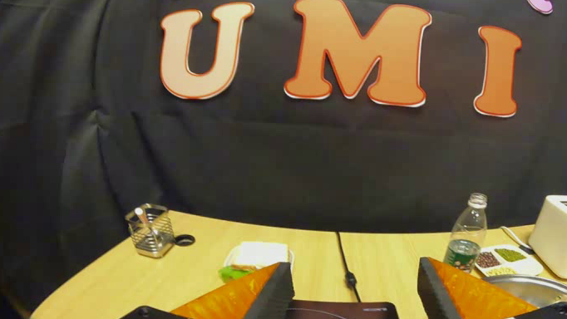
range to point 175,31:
73.2 cm
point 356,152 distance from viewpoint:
66.9 cm
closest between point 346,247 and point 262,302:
point 262,302
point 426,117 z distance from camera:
61.3 cm
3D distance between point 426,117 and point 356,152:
21.6 cm
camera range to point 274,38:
66.2 cm
